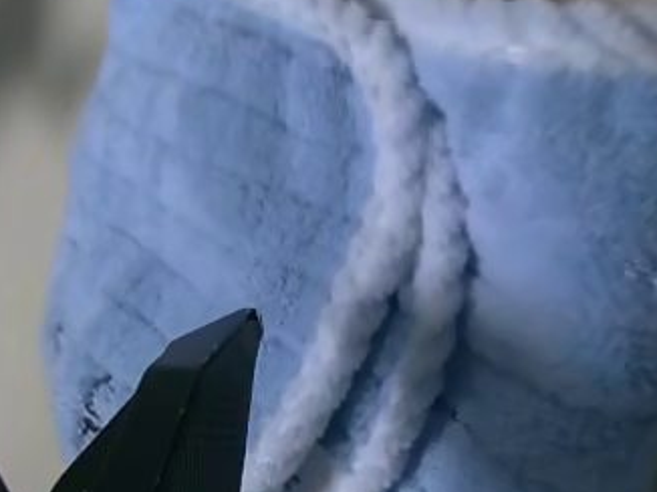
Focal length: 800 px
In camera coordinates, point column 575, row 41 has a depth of 4.5 in.
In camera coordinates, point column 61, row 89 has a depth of 11.9 in.
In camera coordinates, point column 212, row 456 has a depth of 4.2 in.
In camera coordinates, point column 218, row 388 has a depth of 4.3 in.
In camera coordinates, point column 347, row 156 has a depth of 6.1 in.
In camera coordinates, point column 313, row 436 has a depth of 6.0 in.
